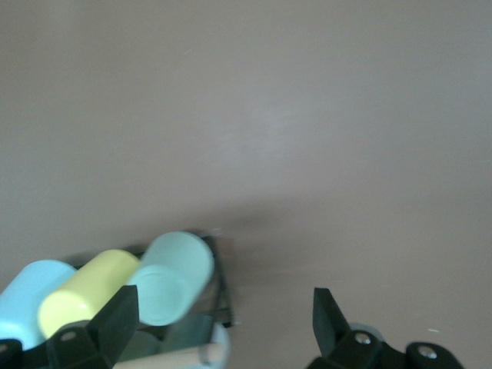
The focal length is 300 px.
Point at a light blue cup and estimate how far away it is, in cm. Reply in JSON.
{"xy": [174, 270], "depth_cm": 27.4}
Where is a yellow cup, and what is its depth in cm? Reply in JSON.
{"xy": [78, 300], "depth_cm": 26.4}
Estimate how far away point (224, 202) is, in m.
0.42
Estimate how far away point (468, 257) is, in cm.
42.7
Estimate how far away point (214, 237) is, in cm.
42.1
